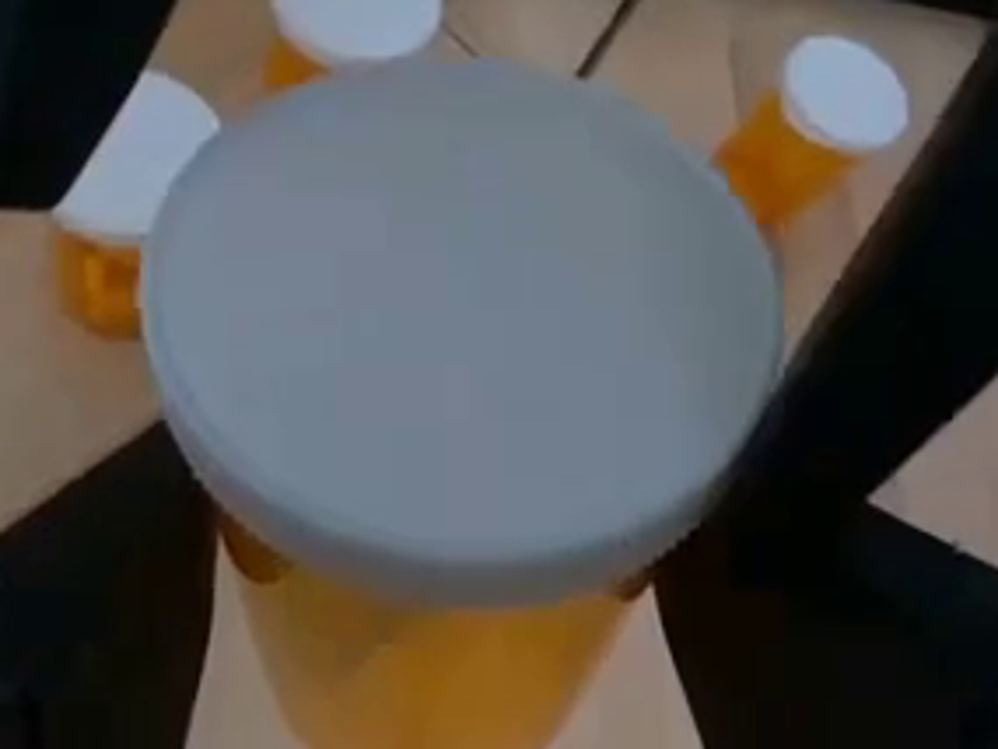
> Do you know how wide the white cap seen at (463, 285) is?
(a) 91 millimetres
(b) 21 millimetres
(c) 44 millimetres
(d) 189 millimetres
c
